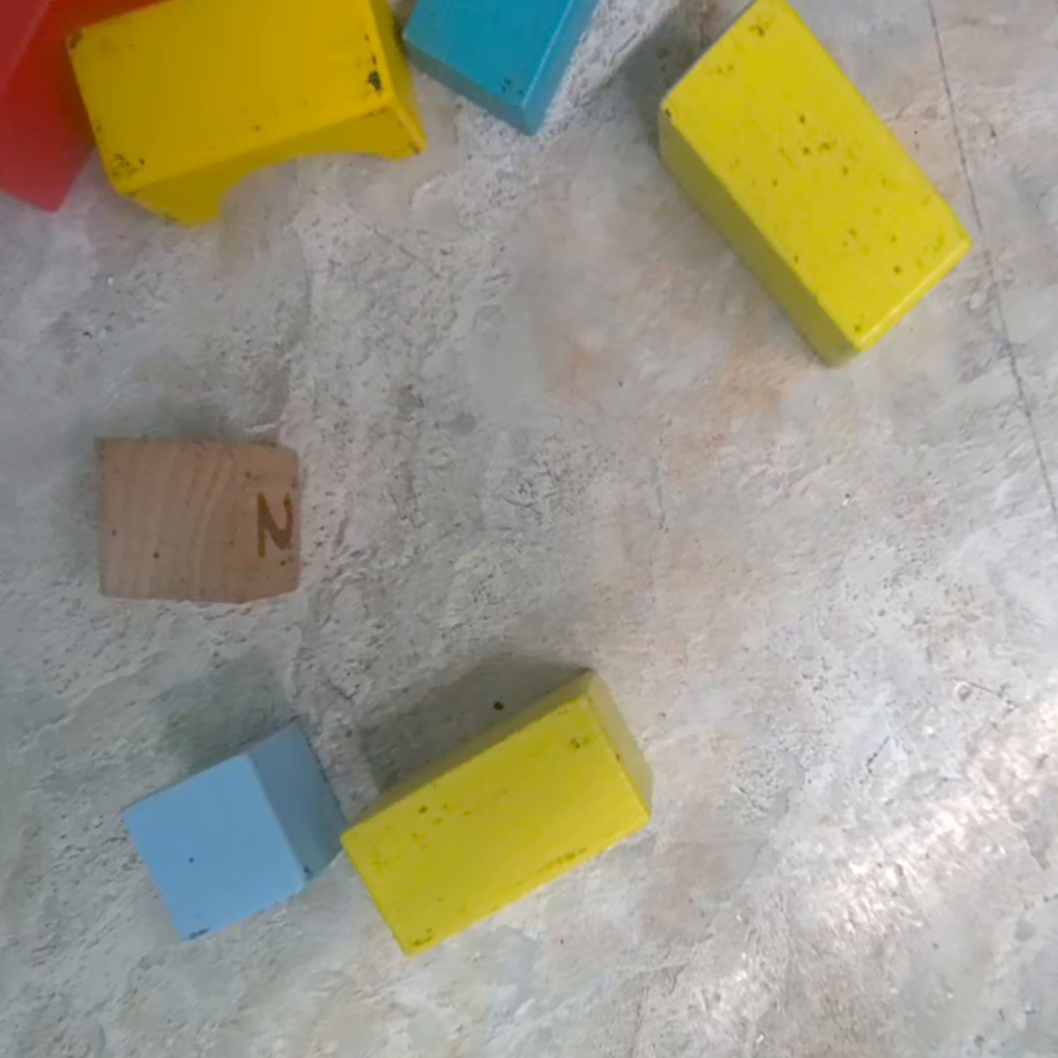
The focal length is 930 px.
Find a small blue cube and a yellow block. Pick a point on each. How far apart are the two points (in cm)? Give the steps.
Small blue cube: at (238, 834), depth ≈ 18.9 cm
Yellow block: at (783, 154), depth ≈ 17.4 cm
Offset in the image plane ≈ 16.4 cm
Depth offset = 18.9 - 17.4 = 1.5 cm
Distance = √(offset in the image plane² + depth offset²) = √(16.4² + 1.5²) = 16.5 cm
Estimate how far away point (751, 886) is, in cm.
22.0
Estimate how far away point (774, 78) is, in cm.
17.3
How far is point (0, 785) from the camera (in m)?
0.22
